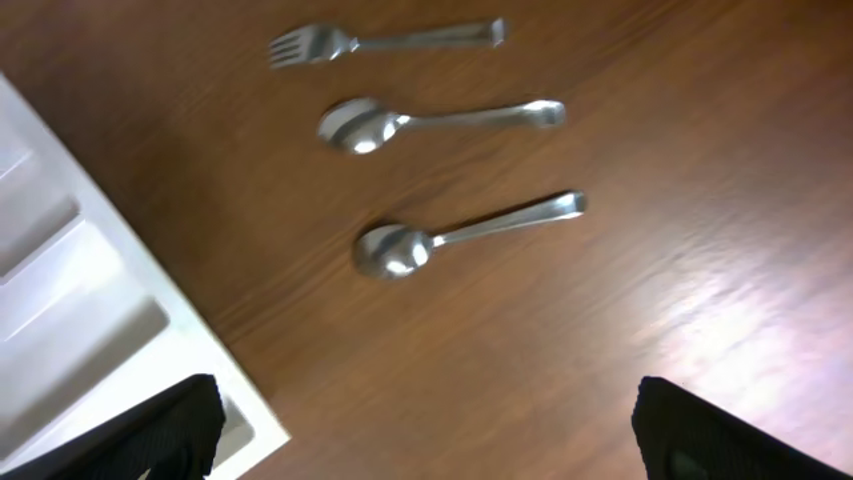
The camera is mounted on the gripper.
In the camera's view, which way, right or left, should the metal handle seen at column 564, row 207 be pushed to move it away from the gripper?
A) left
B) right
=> B)
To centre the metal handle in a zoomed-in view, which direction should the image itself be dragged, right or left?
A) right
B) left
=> B)
